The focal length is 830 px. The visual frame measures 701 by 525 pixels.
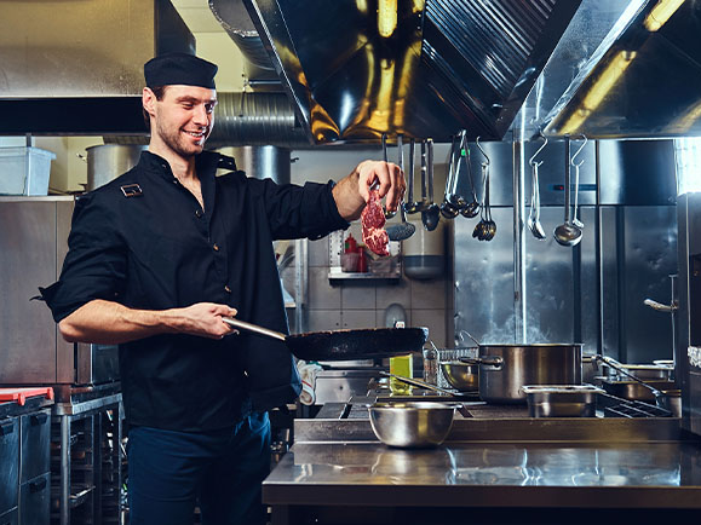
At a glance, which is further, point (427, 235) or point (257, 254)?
point (427, 235)

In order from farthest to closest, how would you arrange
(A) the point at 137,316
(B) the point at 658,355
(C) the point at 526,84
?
(B) the point at 658,355 > (C) the point at 526,84 > (A) the point at 137,316

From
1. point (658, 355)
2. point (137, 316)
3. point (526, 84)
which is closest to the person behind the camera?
point (137, 316)

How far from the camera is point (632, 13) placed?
66.7 inches

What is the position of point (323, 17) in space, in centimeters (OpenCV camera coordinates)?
(-7, -60, 203)

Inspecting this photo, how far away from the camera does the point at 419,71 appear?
2646mm

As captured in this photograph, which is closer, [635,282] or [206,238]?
[206,238]

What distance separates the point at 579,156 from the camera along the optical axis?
16.8ft

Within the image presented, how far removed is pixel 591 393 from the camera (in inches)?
79.1

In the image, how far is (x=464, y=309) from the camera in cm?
501

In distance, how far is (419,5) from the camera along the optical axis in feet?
7.47

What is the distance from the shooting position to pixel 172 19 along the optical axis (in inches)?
133

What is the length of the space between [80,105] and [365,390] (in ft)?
6.85

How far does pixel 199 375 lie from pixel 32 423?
1668mm

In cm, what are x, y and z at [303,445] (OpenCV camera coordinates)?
(-11, 41, 187)

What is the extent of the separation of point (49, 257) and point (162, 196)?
1.90m

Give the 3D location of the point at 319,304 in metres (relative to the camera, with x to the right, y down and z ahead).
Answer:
(-0.23, 0.31, 6.05)

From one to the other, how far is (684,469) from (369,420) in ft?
2.24

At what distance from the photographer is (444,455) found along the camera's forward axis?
1725 millimetres

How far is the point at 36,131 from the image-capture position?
3655 millimetres

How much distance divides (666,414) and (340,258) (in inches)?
158

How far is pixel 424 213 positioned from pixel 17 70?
1696mm

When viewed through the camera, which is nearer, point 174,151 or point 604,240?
point 174,151
